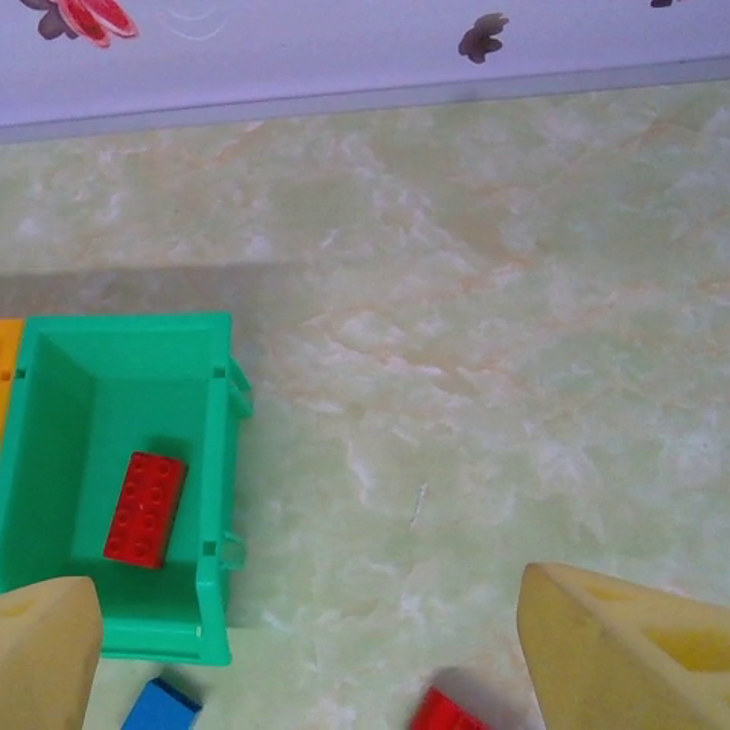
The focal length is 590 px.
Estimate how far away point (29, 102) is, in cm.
49.4
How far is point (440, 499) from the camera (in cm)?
35.1
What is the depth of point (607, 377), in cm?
36.4
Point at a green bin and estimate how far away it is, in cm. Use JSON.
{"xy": [107, 388], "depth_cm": 39.7}
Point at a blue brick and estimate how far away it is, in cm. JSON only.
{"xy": [161, 707], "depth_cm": 31.6}
